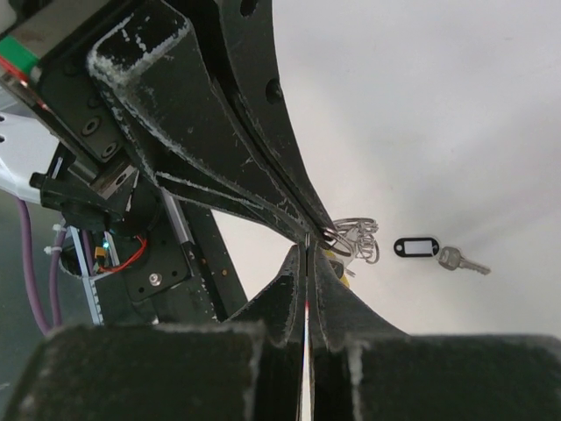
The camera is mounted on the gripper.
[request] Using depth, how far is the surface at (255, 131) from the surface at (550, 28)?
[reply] 0.555 metres
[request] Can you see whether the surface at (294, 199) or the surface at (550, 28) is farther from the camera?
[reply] The surface at (550, 28)
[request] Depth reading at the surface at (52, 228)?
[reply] 0.482 metres
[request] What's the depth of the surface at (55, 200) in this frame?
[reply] 0.334 metres
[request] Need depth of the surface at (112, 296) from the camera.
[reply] 0.438 metres
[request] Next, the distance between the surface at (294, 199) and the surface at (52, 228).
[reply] 0.440 metres
